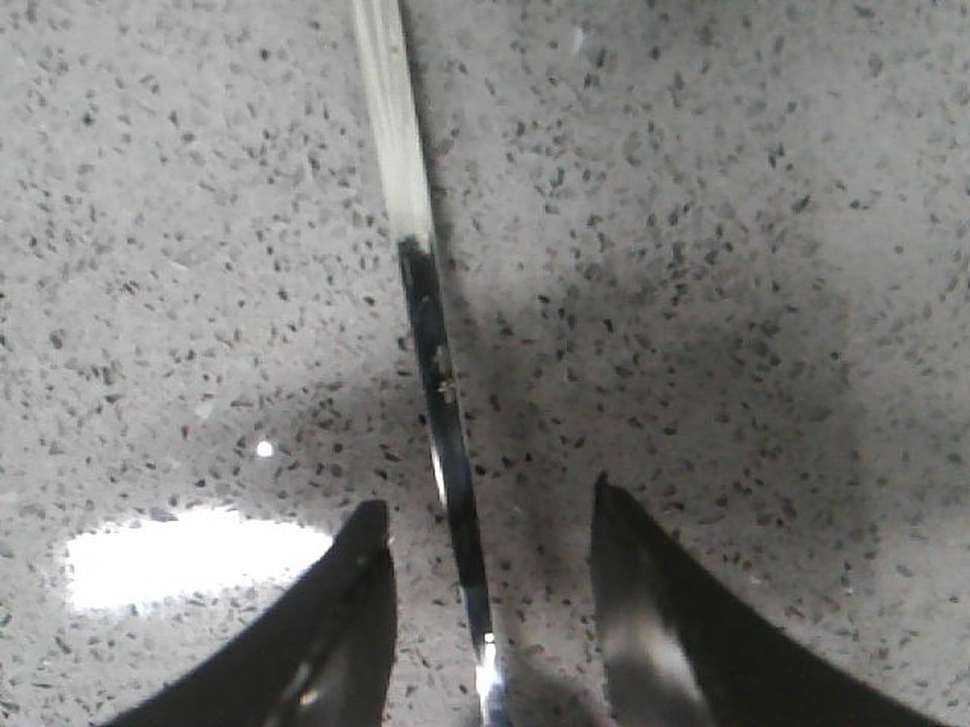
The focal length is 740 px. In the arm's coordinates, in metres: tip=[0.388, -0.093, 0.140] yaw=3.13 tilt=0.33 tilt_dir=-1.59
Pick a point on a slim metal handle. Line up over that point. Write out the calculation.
Slim metal handle: at (417, 303)
Spot straight below the gripper: (497, 506)
Gap right in the picture ≈ -0.014 m
Gap up in the picture ≈ 0.040 m
Picture right, in the arm's axes = (cos(yaw), sin(yaw)) = (cos(3.13), sin(3.13)) = (-1.000, 0.012)
Picture up, in the arm's axes = (-sin(yaw), cos(yaw)) = (-0.012, -1.000)
Move = gap right · picture right + gap up · picture up = -0.014 · (-1.000, 0.012) + 0.040 · (-0.012, -1.000) = (0.014, -0.040) m
Goal = tip + move = (0.388, -0.093) + (0.014, -0.040) = (0.402, -0.133) m
Length of the move = √(0.014² + (-0.040)²) = 0.042 m
Lined up already (within 0.02 m)? 0.042 ≥ 0.02, so no
